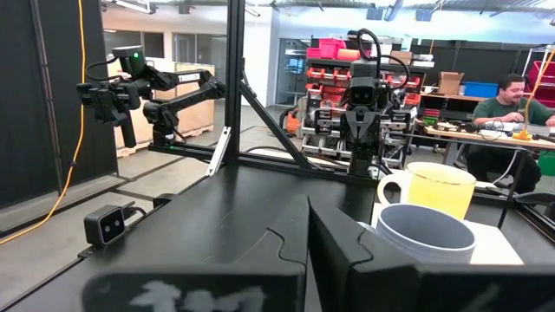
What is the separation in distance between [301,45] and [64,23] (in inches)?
141.99

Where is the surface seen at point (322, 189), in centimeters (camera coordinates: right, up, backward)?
(10.6, -7.7, -68.5)

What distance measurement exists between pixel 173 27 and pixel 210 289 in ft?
17.842

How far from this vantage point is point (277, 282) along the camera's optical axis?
34 mm

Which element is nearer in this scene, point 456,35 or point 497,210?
point 497,210

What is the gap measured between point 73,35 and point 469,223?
9.214 ft

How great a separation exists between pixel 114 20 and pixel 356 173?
4834 mm

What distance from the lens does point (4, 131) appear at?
6.218 feet

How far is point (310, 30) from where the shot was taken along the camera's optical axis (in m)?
4.863

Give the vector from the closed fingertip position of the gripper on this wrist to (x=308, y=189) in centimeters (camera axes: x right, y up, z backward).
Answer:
(6.0, -5.8, -56.9)

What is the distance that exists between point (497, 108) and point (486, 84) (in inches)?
73.70

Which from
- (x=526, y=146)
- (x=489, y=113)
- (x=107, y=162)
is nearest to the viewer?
(x=526, y=146)

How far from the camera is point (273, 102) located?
5.117 metres

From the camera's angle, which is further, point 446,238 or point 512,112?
point 512,112

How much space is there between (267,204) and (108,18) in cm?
482.0

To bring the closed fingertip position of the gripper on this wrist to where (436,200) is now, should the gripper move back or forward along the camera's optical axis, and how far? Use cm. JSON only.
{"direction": "forward", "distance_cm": 24.8}

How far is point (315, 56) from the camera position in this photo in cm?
236.9

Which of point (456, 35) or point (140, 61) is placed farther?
point (456, 35)

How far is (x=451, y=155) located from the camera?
2.496 meters

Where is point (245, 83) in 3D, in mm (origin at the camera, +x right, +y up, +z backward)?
(-89, 200, -756)

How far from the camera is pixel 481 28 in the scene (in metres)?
4.222

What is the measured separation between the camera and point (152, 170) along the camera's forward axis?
3055 mm

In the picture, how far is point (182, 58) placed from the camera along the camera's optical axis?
15.850 feet

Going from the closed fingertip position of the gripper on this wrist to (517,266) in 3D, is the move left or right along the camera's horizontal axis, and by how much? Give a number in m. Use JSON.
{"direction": "right", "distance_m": 0.019}

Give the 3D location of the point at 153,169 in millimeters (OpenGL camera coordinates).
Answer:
(-1391, -128, -3088)

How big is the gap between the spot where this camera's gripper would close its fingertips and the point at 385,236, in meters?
0.179

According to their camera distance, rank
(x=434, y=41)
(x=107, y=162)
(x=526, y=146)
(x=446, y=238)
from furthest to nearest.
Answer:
(x=434, y=41) > (x=107, y=162) > (x=526, y=146) > (x=446, y=238)
